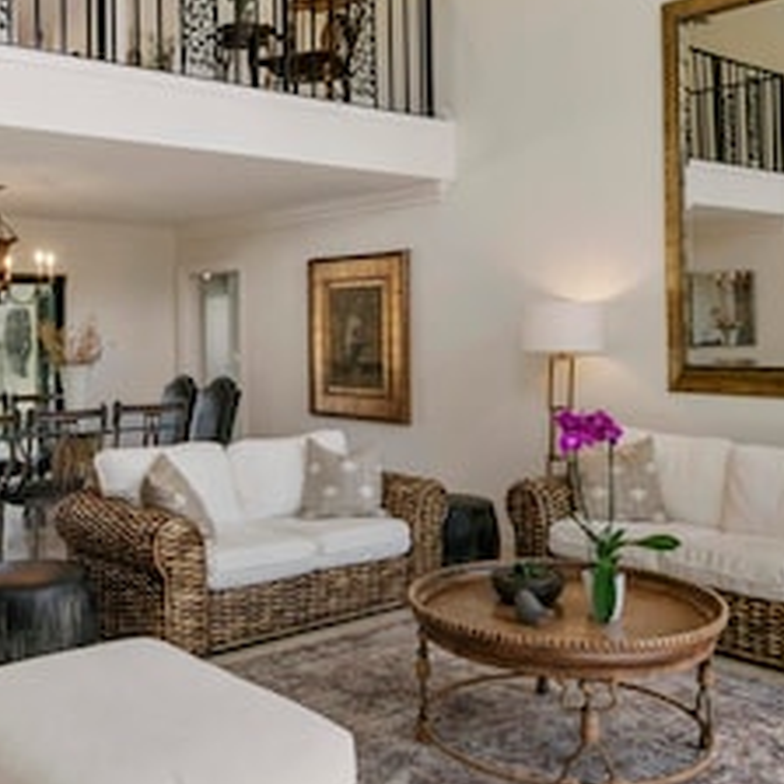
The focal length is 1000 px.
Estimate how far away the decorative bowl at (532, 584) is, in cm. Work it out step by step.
Opposite edges: (490, 581), (565, 583)
Real size ≈ 25.4 cm
Size in pixels = √((565 - 490)² + (583 - 581)²) = 75 px
Distance = focal length × real size / size in pixels = 1000 × 25.4 / 75 = 338.7 cm
